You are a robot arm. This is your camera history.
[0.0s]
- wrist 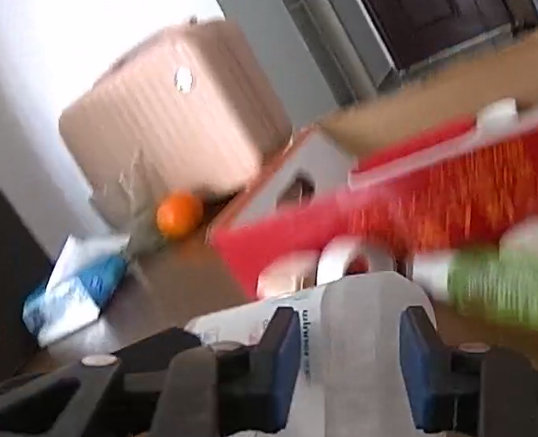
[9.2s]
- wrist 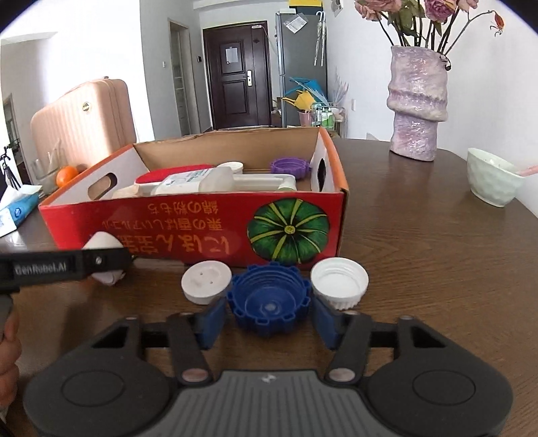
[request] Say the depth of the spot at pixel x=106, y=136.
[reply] About 45.4cm.
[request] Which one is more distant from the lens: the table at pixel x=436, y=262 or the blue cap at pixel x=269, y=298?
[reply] The table.
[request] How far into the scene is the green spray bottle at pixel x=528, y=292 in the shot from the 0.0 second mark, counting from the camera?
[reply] About 24.6cm.
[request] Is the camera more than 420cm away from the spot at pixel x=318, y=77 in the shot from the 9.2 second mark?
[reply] No.
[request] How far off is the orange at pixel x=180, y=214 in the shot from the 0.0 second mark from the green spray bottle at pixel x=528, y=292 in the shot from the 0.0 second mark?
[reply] About 56.7cm.
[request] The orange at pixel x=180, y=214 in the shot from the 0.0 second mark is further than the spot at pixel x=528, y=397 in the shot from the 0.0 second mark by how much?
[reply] About 68.5cm.
